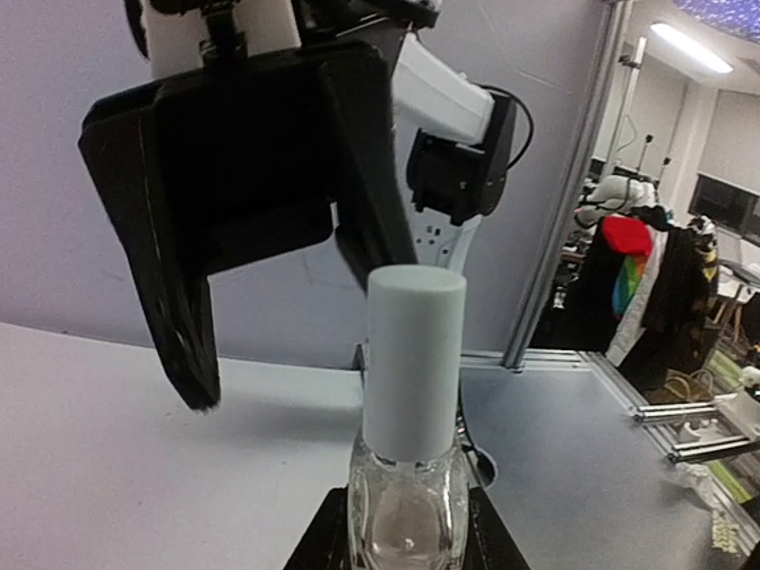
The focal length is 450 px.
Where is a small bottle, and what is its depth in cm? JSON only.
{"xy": [408, 482], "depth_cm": 7.0}
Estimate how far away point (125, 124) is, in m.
0.10
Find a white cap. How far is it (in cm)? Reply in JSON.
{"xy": [416, 303], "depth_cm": 6.4}
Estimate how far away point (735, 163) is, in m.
4.02
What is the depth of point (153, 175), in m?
0.10
